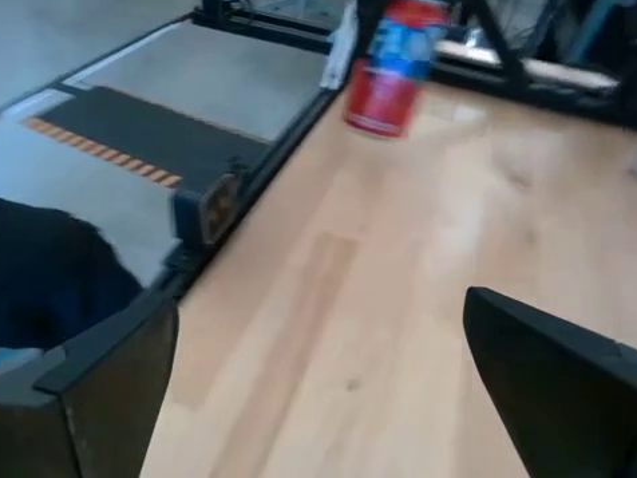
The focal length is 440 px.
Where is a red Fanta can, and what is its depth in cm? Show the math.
Location: (388, 74)
Endpoints: (368, 52), (425, 75)
Span in pixels = sqrt((425 - 368)**2 + (75 - 52)**2) = 61 px
True span ~ 6.0 cm
Depth = focal length * true span / span in pixels = 440 * 6.0 / 61 = 43.3 cm
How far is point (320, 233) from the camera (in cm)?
36.6
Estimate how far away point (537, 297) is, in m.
0.331
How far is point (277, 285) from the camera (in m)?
0.320
